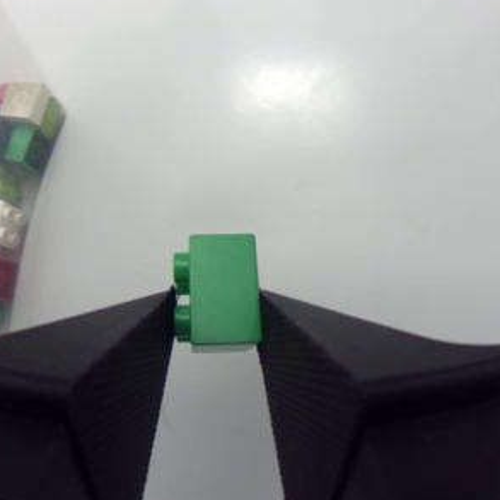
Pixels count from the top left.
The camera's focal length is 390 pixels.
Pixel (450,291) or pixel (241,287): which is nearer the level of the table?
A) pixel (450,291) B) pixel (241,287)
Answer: A) pixel (450,291)
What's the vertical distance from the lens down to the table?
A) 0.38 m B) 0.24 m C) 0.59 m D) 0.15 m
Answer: B) 0.24 m
